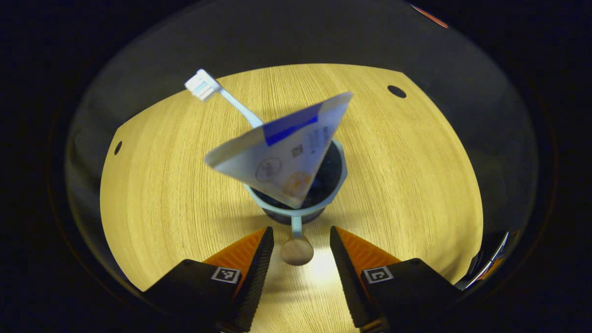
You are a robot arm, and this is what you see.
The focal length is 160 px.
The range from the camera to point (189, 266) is 6 centimeters.
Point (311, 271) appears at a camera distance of 18 centimeters.
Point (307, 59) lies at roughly 35 centimeters from the camera.
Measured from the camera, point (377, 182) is 24 centimeters away.
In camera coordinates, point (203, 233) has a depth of 20 centimeters.
